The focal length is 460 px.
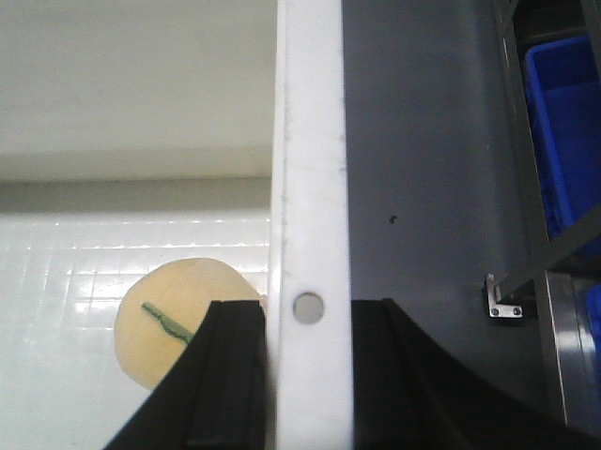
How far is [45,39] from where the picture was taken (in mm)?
213

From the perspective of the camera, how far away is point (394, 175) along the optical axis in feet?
4.241

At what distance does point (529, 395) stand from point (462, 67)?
36.11 inches

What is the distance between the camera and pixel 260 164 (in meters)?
0.328

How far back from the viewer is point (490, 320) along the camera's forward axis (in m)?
1.110

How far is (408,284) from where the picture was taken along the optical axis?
3.818 ft

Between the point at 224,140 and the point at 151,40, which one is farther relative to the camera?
the point at 224,140

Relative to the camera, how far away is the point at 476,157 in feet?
4.238

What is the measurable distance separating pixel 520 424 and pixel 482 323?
1.143 metres

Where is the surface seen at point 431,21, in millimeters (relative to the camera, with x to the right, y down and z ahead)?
(422, -592, 1495)

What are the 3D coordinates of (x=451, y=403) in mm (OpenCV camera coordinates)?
(23, 31, 72)

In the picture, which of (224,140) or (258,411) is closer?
(258,411)

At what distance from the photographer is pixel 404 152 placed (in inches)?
51.94

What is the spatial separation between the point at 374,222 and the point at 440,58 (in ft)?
1.904

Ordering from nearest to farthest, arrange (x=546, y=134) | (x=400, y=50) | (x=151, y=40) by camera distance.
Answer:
1. (x=151, y=40)
2. (x=546, y=134)
3. (x=400, y=50)

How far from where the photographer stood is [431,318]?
112.4cm

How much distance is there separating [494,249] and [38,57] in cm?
115.0

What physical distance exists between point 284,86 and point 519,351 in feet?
3.763

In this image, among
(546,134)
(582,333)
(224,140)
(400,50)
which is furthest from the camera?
(400,50)

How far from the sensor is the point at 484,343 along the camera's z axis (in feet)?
3.571

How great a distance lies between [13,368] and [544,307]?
2.551ft

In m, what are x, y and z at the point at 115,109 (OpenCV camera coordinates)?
(-0.104, -0.055, 0.265)

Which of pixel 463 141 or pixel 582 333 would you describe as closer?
pixel 582 333
